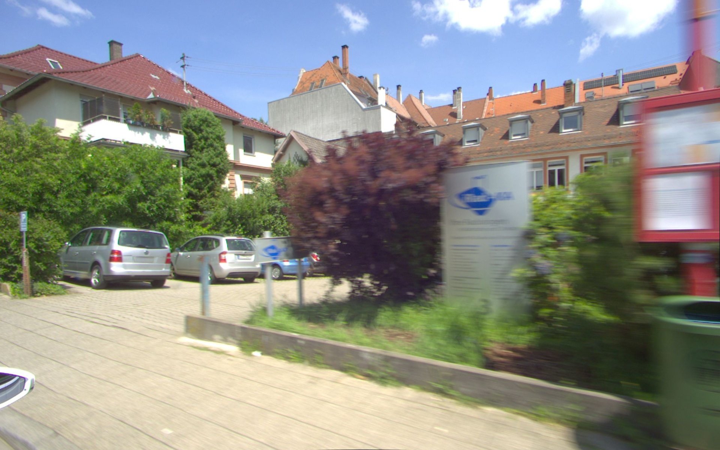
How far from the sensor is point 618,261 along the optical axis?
7.49 feet

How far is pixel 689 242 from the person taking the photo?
6.25ft

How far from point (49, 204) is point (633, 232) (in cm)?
1502

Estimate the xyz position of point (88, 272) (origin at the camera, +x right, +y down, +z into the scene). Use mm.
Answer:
(-7341, 1059, 9944)

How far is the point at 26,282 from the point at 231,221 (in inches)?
382

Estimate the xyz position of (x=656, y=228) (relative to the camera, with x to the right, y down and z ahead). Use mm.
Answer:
(1599, -18, 1987)

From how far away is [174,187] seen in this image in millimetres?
13895

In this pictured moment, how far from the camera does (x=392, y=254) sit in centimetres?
556

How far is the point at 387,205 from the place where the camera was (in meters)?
4.24

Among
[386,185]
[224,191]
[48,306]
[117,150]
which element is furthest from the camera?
[224,191]

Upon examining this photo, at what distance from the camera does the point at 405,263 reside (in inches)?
205

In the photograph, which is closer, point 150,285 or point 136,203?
point 150,285

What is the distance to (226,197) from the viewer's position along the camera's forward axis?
1743 cm

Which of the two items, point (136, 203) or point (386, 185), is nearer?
point (386, 185)

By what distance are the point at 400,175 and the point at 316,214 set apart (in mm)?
1436

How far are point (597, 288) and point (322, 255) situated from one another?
306cm

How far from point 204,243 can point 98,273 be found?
13.5 feet

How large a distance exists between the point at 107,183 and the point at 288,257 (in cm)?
1111

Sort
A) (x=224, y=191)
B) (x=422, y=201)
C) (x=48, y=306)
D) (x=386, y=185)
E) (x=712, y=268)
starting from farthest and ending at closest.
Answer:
(x=224, y=191) → (x=48, y=306) → (x=422, y=201) → (x=386, y=185) → (x=712, y=268)

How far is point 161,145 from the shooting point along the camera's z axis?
17.0 m

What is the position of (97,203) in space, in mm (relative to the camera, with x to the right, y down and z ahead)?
(-9035, -944, 12642)

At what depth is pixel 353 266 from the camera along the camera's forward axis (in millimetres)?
5146

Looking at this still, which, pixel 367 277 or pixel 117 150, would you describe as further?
pixel 117 150
